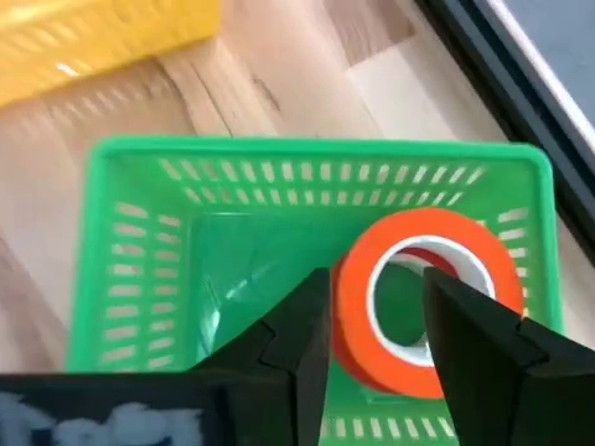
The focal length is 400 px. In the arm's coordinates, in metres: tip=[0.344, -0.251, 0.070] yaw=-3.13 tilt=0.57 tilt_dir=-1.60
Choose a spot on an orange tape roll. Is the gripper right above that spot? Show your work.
Orange tape roll: pixel (428, 257)
Going straight down, the gripper lands at: (380, 292)
Gap right in the image ≈ 0.021 m
Gap up in the image ≈ 0.014 m
Image right, in the arm's axes = (cos(yaw), sin(yaw)) = (cos(-3.13), sin(-3.13)) = (-1.000, -0.012)
Image up, in the arm's axes = (-sin(yaw), cos(yaw)) = (0.012, -1.000)
Move = gap right · image right + gap up · image up = 0.021 · (-1.000, -0.012) + 0.014 · (0.012, -1.000) = (-0.021, -0.014) m
Goal = tip + move = (0.344, -0.251) + (-0.021, -0.014) = (0.323, -0.265) m
Length of the move = √((-0.021)² + (-0.014)²) = 0.025 m
Lined up (within 0.02 m)? 0.025 ≥ 0.02, so no
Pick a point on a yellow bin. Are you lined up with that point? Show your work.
Yellow bin: pixel (65, 36)
Going straight down, the gripper lands at: (380, 292)
Gap right in the image ≈ -0.119 m
Gap up in the image ≈ 0.097 m
Image right, in the arm's axes = (cos(yaw), sin(yaw)) = (cos(-3.13), sin(-3.13)) = (-1.000, -0.012)
Image up, in the arm's axes = (-sin(yaw), cos(yaw)) = (0.012, -1.000)
Move = gap right · image right + gap up · image up = -0.119 · (-1.000, -0.012) + 0.097 · (0.012, -1.000) = (0.120, -0.096) m
Goal = tip + move = (0.344, -0.251) + (0.120, -0.096) = (0.464, -0.347) m
Length of the move = √(0.120² + (-0.096)²) = 0.154 m
Lined up (within 0.02 m)? 0.154 ≥ 0.02, so no
